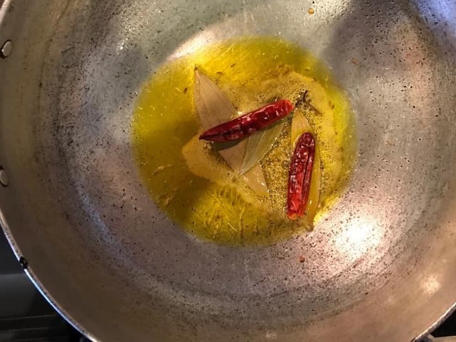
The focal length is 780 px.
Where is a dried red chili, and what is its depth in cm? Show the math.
Position in the image: (249, 123)
Opposite edges: (201, 139), (291, 105)
Apparent size = sqrt((291 - 201)^2 + (139 - 105)^2) = 96 px
Real size ≈ 5.0 cm
Depth = focal length * real size / apparent size = 780 * 5.0 / 96 = 40.6 cm
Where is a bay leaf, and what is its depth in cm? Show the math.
Position in the image: (219, 115)
Opposite edges: (195, 69), (261, 195)
Apparent size = sqrt((261 - 195)^2 + (195 - 69)^2) = 142 px
Real size ≈ 7.5 cm
Depth = focal length * real size / apparent size = 780 * 7.5 / 142 = 41.2 cm
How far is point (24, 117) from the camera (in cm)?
37.3
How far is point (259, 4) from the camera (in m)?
0.420
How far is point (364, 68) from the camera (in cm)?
41.6
